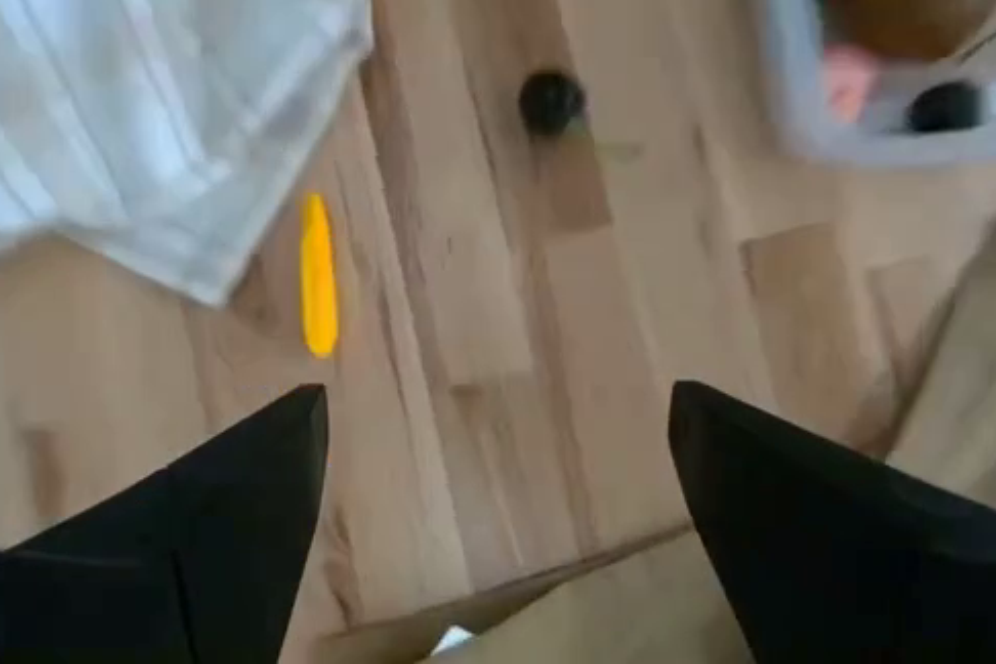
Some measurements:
**Estimate the width of the dark berry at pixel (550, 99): is it below 1 centimeter?**
No.

**Direction check: does moving the dark berry to the white checked cloth at pixel (50, 78) mean going left or right in the image?**
left

